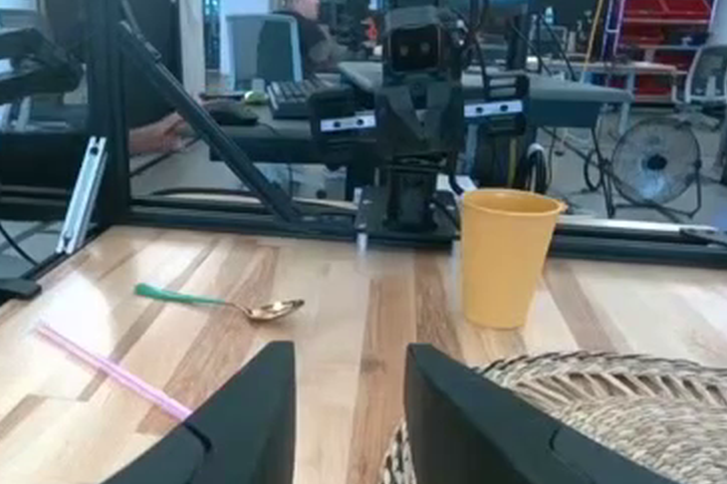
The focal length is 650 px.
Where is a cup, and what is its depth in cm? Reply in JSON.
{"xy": [508, 216], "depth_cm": 50.9}
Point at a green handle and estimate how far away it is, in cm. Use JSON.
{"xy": [144, 287], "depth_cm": 60.8}
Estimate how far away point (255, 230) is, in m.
0.766
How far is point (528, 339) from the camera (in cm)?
53.0
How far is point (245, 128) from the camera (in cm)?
109.8
